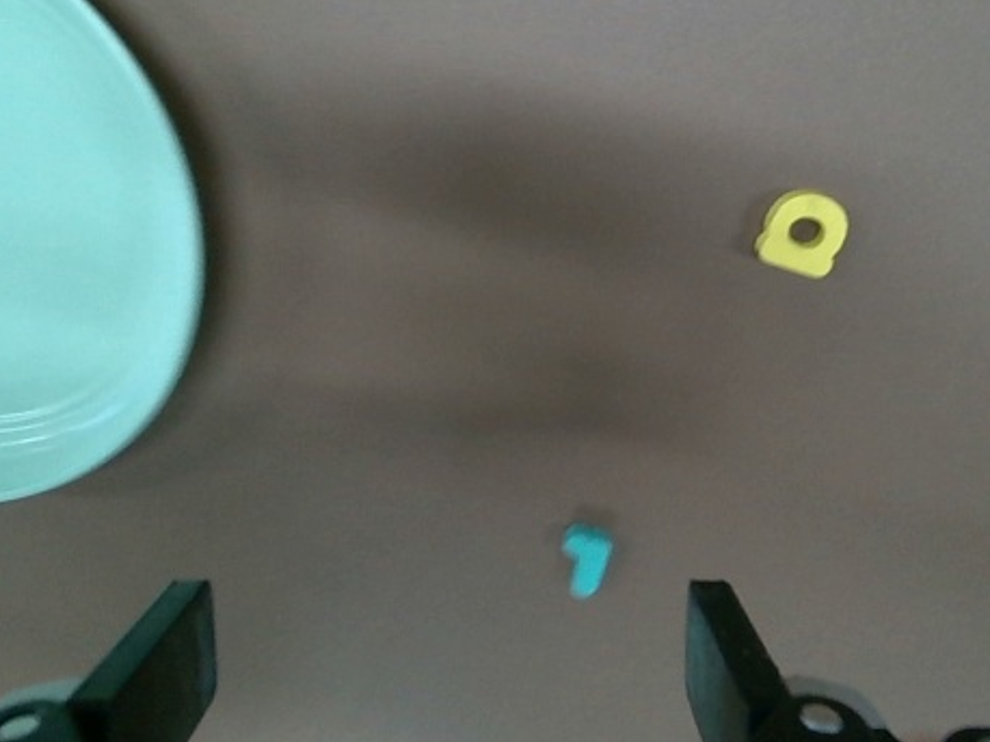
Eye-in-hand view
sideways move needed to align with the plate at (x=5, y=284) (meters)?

left by 0.157

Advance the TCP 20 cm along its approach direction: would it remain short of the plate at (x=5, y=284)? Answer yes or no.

no

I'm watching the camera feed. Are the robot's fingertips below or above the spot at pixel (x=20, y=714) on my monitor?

above

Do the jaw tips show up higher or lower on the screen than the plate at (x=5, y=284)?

lower

